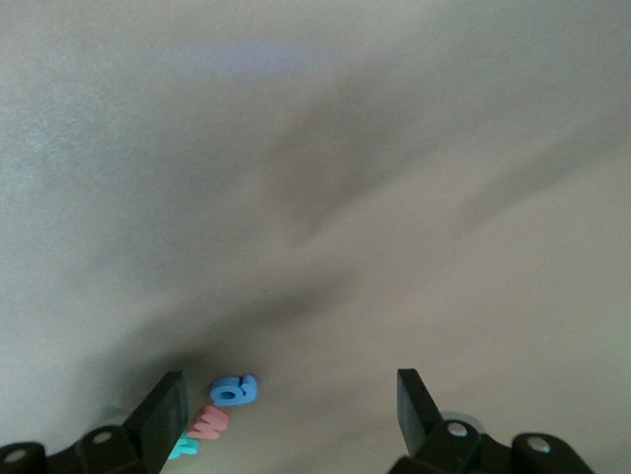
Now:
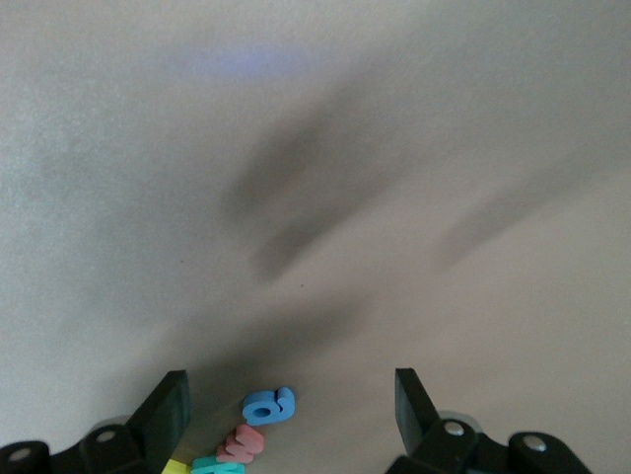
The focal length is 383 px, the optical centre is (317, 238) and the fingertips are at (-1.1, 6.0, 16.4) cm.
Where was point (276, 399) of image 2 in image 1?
[240, 385]
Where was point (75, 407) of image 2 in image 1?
[62, 383]
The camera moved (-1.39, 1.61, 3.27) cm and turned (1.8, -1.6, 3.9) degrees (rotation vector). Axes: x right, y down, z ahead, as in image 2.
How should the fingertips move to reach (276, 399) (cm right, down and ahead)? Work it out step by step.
Match in image 1: (240, 385)
Lens distortion: small
Without the rotation = (240, 385) rotated by (-1.8, 1.6, -3.9) degrees = (261, 403)
Shift in x = 261 − 276 = -15 px
Pixels from centre = 261 − 317 = -56 px
Depth = (focal length × move right − pixels from centre × move ahead) ÷ shift = (383 × (-1.39) − (-56) × 3.27) ÷ (-15) = (-532.37 − (-183.12)) ÷ (-15) = -349.25 ÷ (-15) = 23.3 cm
Right of the camera = (x − centre x) × depth ÷ focal length = (276 − 317) × 23.3 ÷ 383 = -2.5 cm
Down from the camera = (y − centre y) × depth ÷ focal length = (399 − 238) × 23.3 ÷ 383 = 9.8 cm
From the fingertips = (right, down, depth) − fingertips = (-2.5, 9.8, 23.3) − (-1.1, 6.0, 16.4) = (-1.4, 3.8, 6.9) cm
Between the fingers? no
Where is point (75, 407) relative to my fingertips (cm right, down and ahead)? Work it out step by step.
Match in image 1: (62, 383)
Lens distortion: small
Without the rotation = (62, 383) rotated by (-1.8, 1.6, -3.9) degrees = (85, 411)
Shift in x = 85 − 75 = 10 px
Pixels from centre = 85 − 317 = -232 px
Depth = (focal length × move right − pixels from centre × move ahead) ÷ shift = (383 × (-1.39) − (-232) × 3.27) ÷ 10 = (-532.37 − (-758.64)) ÷ 10 = 226.27 ÷ 10 = 22.6 cm
Right of the camera ≈ -14.5 cm
Down from the camera ≈ 10.1 cm
From the fingertips = (right, down, depth) − fingertips = (-14.5, 10.1, 22.6) − (-1.1, 6.0, 16.4) = (-13.4, 4.1, 6.2) cm
Between the fingers? no
